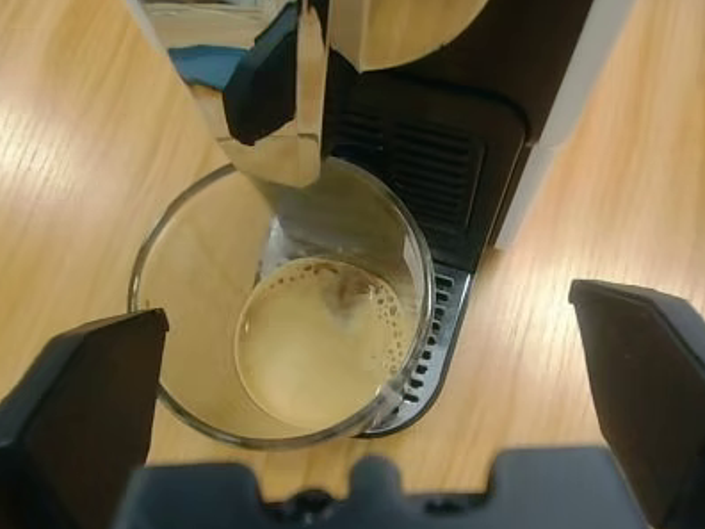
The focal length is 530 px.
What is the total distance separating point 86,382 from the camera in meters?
0.087

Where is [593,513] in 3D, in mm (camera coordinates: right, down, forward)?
(23, 24, 47)

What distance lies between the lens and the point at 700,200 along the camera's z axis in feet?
0.763

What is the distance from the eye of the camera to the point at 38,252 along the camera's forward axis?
0.258m

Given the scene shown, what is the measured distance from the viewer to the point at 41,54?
0.297 m

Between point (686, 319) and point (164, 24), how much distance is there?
93 mm

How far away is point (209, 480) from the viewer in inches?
2.11

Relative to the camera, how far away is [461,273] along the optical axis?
207 millimetres

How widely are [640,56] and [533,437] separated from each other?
0.185 metres

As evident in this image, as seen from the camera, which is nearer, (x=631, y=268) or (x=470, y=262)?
(x=470, y=262)

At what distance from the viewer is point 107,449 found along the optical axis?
0.089 meters

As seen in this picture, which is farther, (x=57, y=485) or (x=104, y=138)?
(x=104, y=138)

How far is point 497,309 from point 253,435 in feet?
0.446

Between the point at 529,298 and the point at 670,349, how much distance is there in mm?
145

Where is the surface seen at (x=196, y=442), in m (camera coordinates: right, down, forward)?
(-0.067, 0.076, 0.220)

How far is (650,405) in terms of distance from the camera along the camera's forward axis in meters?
0.086

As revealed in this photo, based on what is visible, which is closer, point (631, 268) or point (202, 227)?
point (202, 227)
